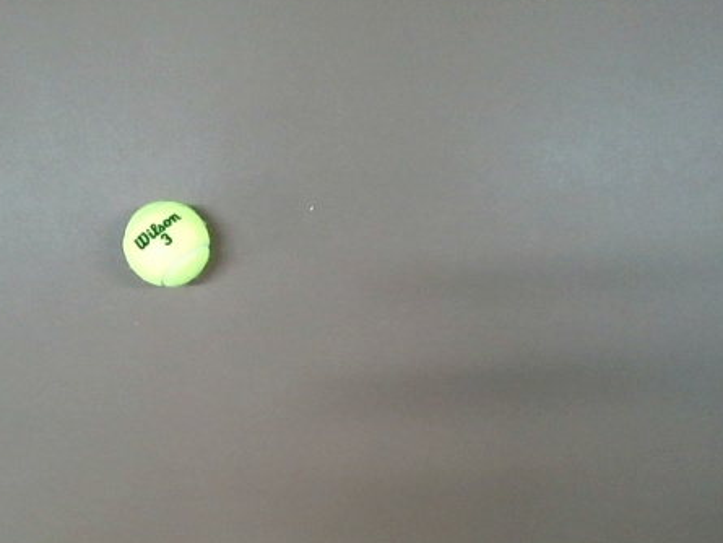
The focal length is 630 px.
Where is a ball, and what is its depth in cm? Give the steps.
Position in the image: (164, 238)
Edges: (124, 244), (208, 244)
Apparent size = 208 - 124 = 84 px
Actual size ≈ 6.6 cm
Distance from the camera = focal length × actual size / apparent size = 630 × 6.6 / 84 = 49.5 cm
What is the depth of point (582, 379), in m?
0.57
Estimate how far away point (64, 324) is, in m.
0.56
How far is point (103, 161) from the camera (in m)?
0.53
